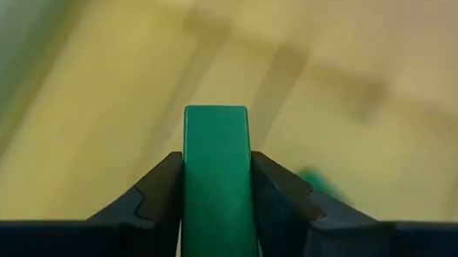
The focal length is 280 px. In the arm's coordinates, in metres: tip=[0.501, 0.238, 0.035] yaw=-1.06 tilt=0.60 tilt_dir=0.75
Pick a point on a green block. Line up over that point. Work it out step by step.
Green block: at (215, 179)
Where the gripper would land: (216, 166)
Gap right in the image ≈ 0.001 m
Gap up in the image ≈ -0.005 m
Image right, in the arm's axes = (cos(yaw), sin(yaw)) = (cos(-1.06), sin(-1.06)) = (0.489, -0.872)
Image up, in the arm's axes = (-sin(yaw), cos(yaw)) = (0.872, 0.489)
Move = gap right × image right + gap up × image up = 0.001 × (0.489, -0.872) + (-0.005) × (0.872, 0.489) = (-0.004, -0.003) m
Target = tip + move = (0.501, 0.238) + (-0.004, -0.003) = (0.497, 0.235) m
Distance to move = √((-0.004)² + (-0.003)²) = 0.005 m
Lined up already (within 0.02 m)? 0.005 < 0.02, so yes
